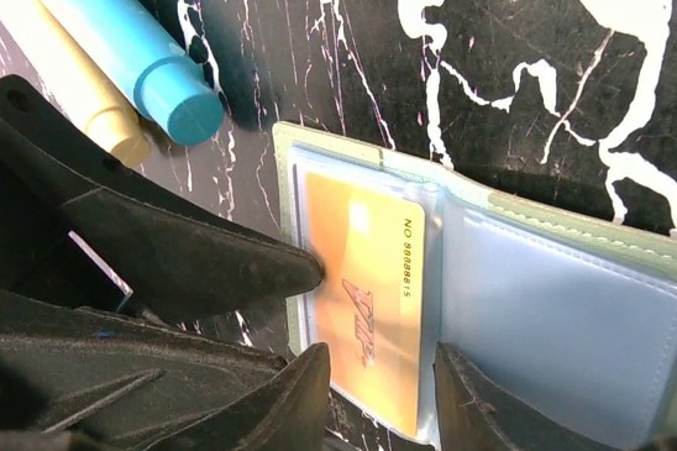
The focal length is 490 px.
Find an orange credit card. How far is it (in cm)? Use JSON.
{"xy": [365, 236], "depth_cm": 15.3}
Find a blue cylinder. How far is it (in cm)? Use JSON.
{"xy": [109, 24], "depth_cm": 19.5}
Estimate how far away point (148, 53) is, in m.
0.19
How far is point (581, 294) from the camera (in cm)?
11.1
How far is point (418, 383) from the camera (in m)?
0.16
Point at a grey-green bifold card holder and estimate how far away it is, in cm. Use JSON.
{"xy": [628, 332], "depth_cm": 10.6}
